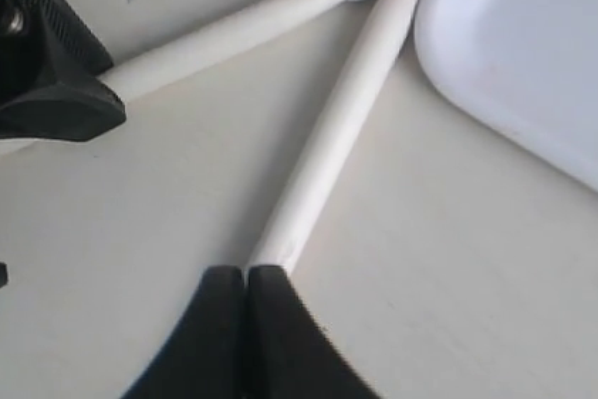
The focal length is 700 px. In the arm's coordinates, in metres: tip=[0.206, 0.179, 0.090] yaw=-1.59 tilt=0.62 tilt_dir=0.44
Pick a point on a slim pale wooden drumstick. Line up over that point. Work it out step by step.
Slim pale wooden drumstick: pixel (385, 31)
Where the gripper would land: (345, 290)
Offset right in the picture ~ 0.015 m
Offset up in the picture ~ 0.086 m
Picture right, in the arm's axes = (cos(yaw), sin(yaw)) = (cos(-1.59), sin(-1.59)) = (-0.019, -1.000)
Picture up, in the arm's axes = (-sin(yaw), cos(yaw)) = (1.000, -0.019)
Move = offset right * picture right + offset up * picture up = 0.015 * (-0.019, -1.000) + 0.086 * (1.000, -0.019) = (0.086, -0.017) m
Target = tip + move = (0.206, 0.179) + (0.086, -0.017) = (0.292, 0.162) m
Distance to move = sqrt(0.086**2 + (-0.017)**2) = 0.088 m
Lined up before moving (within 0.02 m)? 0.088 >= 0.02, so no
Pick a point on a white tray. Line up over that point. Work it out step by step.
White tray: pixel (556, 30)
Where the gripper would land: (345, 290)
Offset right in the picture ~ 0.069 m
Offset up in the picture ~ 0.084 m
Picture right, in the arm's axes = (cos(yaw), sin(yaw)) = (cos(-1.59), sin(-1.59)) = (-0.019, -1.000)
Picture up, in the arm's axes = (-sin(yaw), cos(yaw)) = (1.000, -0.019)
Move = offset right * picture right + offset up * picture up = 0.069 * (-0.019, -1.000) + 0.084 * (1.000, -0.019) = (0.083, -0.071) m
Target = tip + move = (0.206, 0.179) + (0.083, -0.071) = (0.289, 0.108) m
Distance to move = sqrt(0.083**2 + (-0.071)**2) = 0.109 m
Lined up before moving (within 0.02 m)? 0.109 >= 0.02, so no
